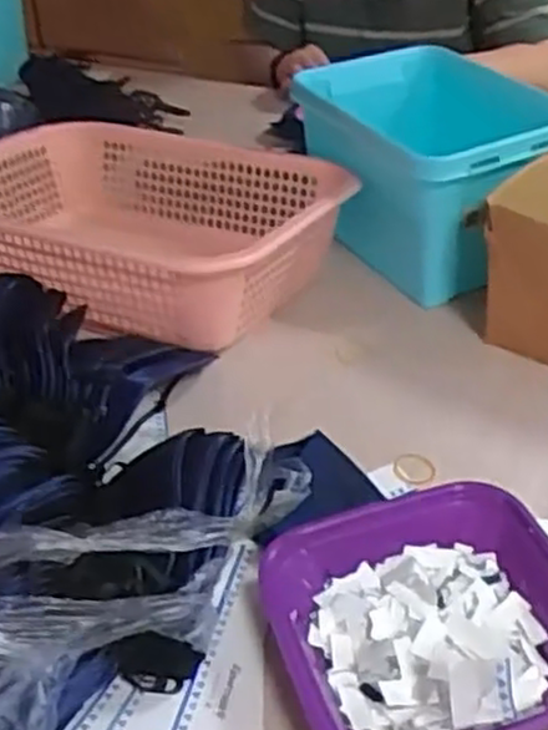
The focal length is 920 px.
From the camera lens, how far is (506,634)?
54.3 centimetres

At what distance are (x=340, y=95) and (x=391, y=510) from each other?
57.3 centimetres

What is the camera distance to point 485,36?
1.398m

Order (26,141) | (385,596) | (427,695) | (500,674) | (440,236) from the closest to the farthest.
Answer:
(500,674) < (427,695) < (385,596) < (440,236) < (26,141)

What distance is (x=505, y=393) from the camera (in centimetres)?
75.6

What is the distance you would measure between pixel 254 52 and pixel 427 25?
0.274 metres

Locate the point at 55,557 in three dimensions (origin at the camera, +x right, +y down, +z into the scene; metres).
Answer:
(-0.120, 0.106, 0.506)

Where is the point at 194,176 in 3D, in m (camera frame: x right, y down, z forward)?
(-0.085, -0.205, 1.024)

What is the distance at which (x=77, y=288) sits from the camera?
817 millimetres

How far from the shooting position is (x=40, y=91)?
1.338 meters

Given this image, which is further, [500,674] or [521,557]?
[521,557]

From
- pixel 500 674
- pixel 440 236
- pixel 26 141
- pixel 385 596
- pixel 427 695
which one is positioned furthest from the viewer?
pixel 26 141

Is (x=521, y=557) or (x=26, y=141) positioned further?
(x=26, y=141)

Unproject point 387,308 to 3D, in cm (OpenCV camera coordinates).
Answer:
(11.2, -5.5, 90.2)

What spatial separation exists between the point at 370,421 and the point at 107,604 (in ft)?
0.994

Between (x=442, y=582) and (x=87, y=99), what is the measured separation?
0.975m

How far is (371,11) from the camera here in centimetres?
145.3

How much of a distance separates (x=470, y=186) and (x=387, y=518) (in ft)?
1.148

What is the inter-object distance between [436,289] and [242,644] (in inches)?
20.80

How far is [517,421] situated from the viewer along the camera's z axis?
28.40 inches

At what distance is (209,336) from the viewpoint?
78.7 cm

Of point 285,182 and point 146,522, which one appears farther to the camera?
point 285,182

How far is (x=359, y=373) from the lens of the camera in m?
0.795
